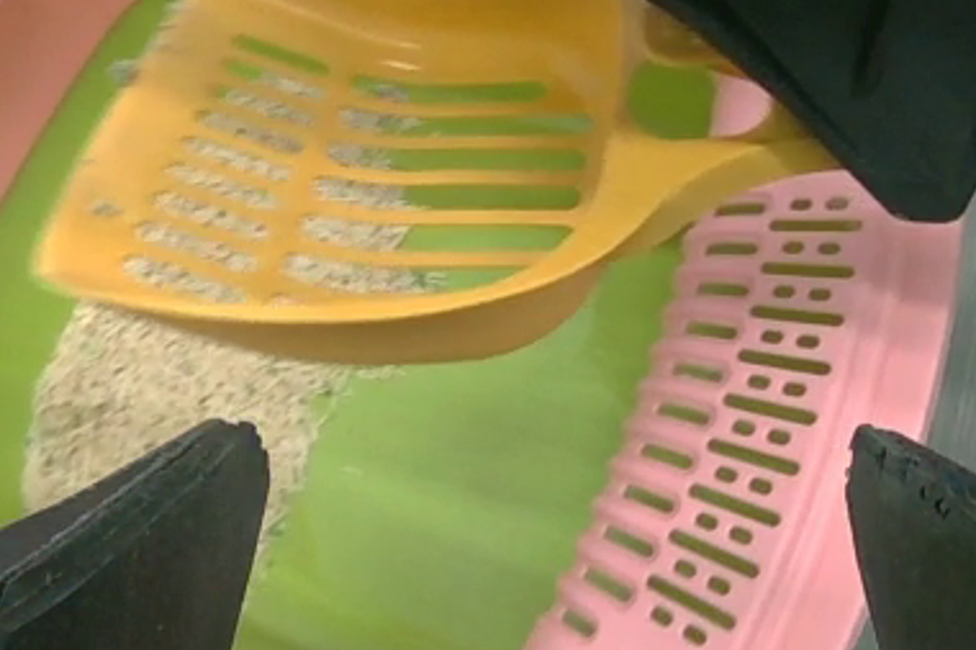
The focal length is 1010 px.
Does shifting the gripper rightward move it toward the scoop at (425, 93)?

No.

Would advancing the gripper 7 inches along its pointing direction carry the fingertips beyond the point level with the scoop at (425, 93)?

Yes.

